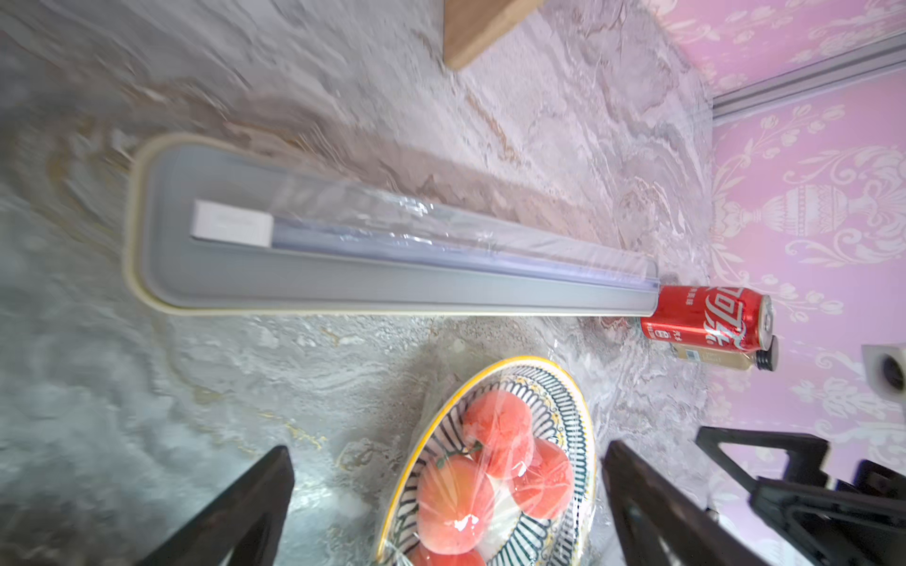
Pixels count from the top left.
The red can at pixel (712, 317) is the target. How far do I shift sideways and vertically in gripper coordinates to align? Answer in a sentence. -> The alignment correction needed for the red can at pixel (712, 317) in the end effector's frame is 0.28 m to the right and 0.10 m down.
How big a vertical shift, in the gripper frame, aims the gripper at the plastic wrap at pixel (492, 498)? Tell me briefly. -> Estimate: 0.11 m down.
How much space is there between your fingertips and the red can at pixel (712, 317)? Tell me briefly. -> Around 0.37 m, I'd say.
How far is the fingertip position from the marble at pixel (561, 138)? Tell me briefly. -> Around 0.30 m, I'd say.
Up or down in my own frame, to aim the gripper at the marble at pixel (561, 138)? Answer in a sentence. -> For pointing at the marble at pixel (561, 138), the required vertical shift in the tool frame is up.
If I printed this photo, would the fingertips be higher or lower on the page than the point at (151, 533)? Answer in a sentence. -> In the photo, the fingertips appear higher than the point at (151, 533).
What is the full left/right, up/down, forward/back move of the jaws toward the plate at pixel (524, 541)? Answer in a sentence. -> Shift 0.06 m to the right, 0.22 m down and 0.08 m forward.
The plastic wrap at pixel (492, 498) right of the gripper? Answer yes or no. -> yes
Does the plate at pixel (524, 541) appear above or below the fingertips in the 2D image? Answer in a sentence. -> The plate at pixel (524, 541) appears below the fingertips in the 2D image.
